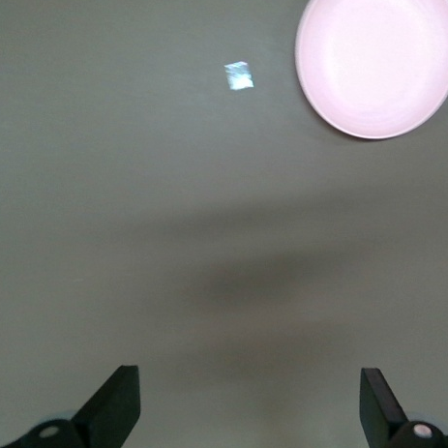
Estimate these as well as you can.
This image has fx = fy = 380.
[request] Range to the small pale scrap, in cm? Just the number.
[reply] 45.9
[request] Set the gripper width for the small pale scrap: how wide is it, in cm? Just the number.
[reply] 2.8
